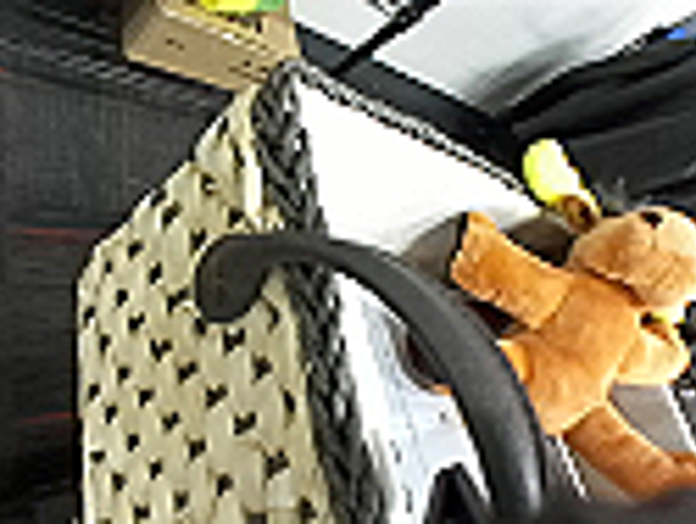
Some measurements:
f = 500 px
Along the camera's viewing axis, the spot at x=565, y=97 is 1547 millimetres out.
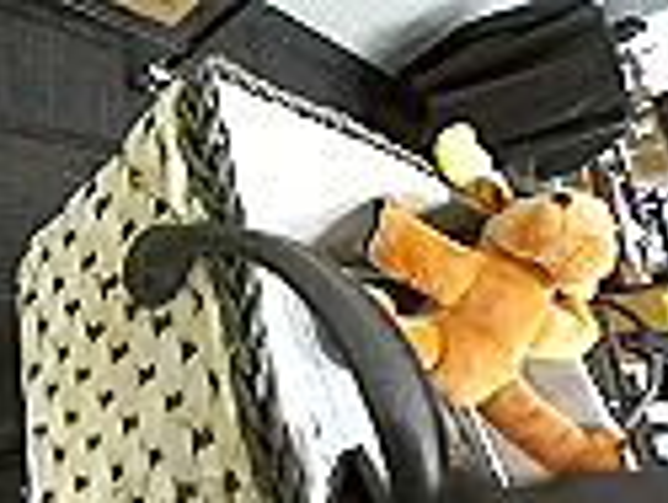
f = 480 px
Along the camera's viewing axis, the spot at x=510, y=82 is 1521 millimetres out.
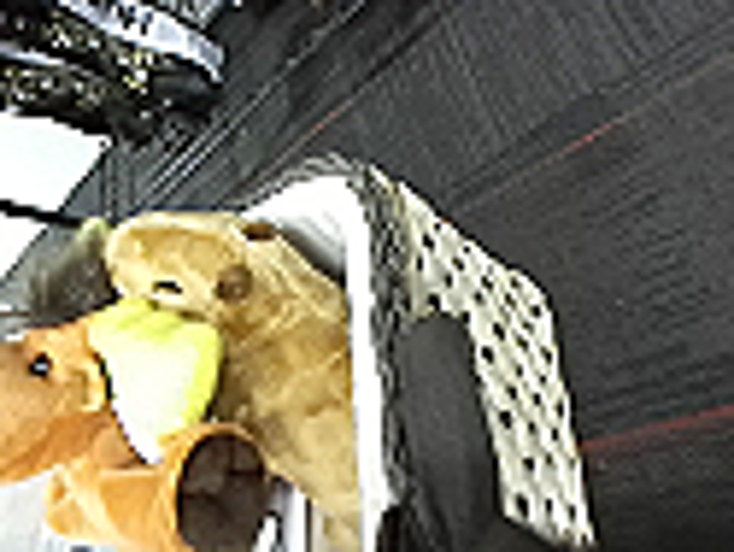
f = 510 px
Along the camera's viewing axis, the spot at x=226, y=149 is 1126 millimetres out.
